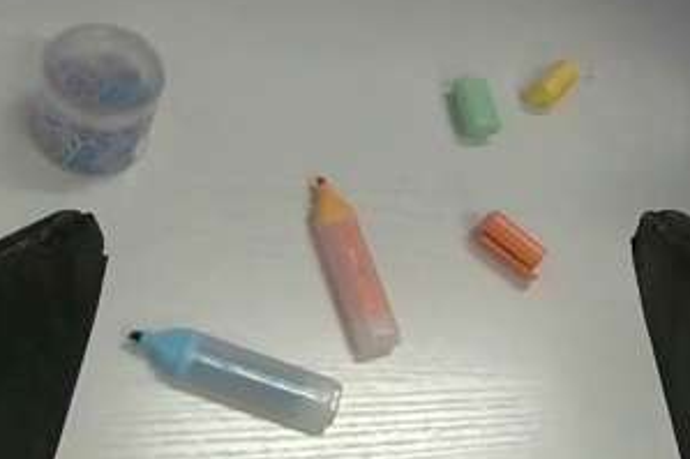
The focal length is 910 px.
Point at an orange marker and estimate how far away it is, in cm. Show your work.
Location: (361, 298)
Endpoints: (320, 177), (380, 357)
Apparent size = sqrt((380 - 320)**2 + (357 - 177)**2) = 190 px
Physical size ~ 10.3 cm
Distance = focal length * physical size / apparent size = 910 * 10.3 / 190 = 49.3 cm
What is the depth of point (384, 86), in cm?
56.4
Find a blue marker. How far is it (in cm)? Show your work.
Location: (206, 367)
Endpoints: (132, 340), (334, 412)
Apparent size = sqrt((334 - 132)**2 + (412 - 340)**2) = 214 px
Physical size ~ 9.9 cm
Distance = focal length * physical size / apparent size = 910 * 9.9 / 214 = 42.1 cm
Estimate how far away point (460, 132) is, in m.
0.56
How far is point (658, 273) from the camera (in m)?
0.14
